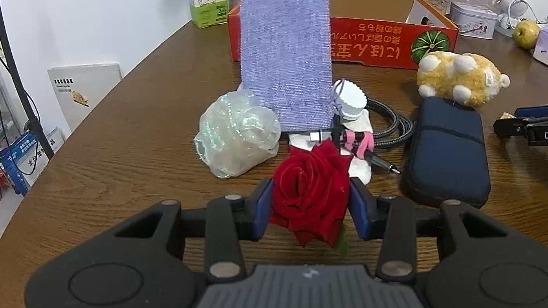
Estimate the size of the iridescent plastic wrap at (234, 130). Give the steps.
Real span ≈ 6.0 cm
Edge pixels: (217, 99), (254, 166)
Apparent span = √((254 - 217)² + (166 - 99)²) = 77 px
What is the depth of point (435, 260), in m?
0.165
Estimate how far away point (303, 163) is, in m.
0.143
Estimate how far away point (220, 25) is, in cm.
56.7
